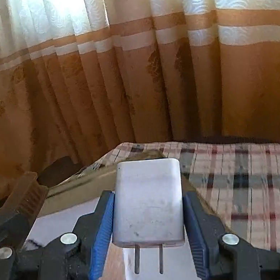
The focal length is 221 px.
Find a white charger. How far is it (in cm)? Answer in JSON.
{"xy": [149, 205], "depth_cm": 10.8}
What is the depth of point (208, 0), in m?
0.346
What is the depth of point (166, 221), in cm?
10.2
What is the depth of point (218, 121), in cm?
48.6
